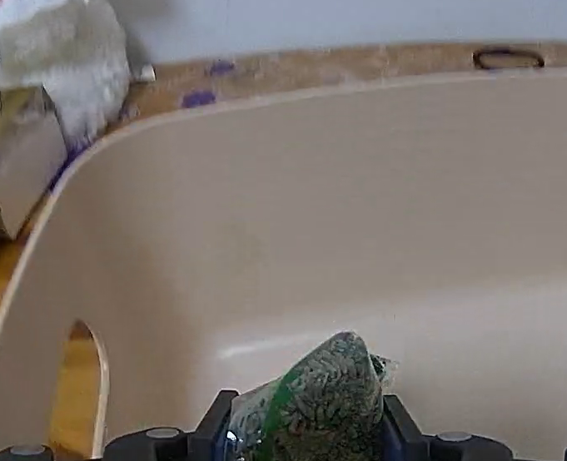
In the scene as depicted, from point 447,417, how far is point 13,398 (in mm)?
171

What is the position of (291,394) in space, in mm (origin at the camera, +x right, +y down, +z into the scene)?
(2, 33, 121)

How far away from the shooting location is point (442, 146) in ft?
0.77

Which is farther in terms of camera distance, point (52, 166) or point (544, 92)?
point (52, 166)

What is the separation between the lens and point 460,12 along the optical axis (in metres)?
0.51

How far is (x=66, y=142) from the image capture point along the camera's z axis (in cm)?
42.8

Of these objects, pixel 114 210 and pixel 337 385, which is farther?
pixel 114 210

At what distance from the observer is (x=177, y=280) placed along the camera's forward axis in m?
0.25

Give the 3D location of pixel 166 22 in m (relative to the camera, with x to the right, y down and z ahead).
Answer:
(-0.104, -0.183, 0.519)

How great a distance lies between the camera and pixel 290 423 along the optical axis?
0.384 feet

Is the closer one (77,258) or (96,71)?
(77,258)

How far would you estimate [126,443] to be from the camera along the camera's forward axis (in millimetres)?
96

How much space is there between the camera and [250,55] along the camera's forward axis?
53.6 cm

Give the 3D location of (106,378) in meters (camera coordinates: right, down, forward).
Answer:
(-0.060, 0.050, 0.201)

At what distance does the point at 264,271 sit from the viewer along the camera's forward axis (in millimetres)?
261

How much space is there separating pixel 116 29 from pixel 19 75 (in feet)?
0.36

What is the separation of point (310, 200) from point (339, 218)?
0.050 ft

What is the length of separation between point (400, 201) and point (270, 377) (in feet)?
0.31

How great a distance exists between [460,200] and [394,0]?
31.8 centimetres

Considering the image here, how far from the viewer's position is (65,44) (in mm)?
410

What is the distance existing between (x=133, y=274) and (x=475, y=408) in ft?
0.48

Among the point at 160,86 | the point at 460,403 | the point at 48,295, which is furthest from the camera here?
the point at 160,86

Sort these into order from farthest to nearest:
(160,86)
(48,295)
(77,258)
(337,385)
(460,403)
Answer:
(160,86) → (460,403) → (77,258) → (48,295) → (337,385)
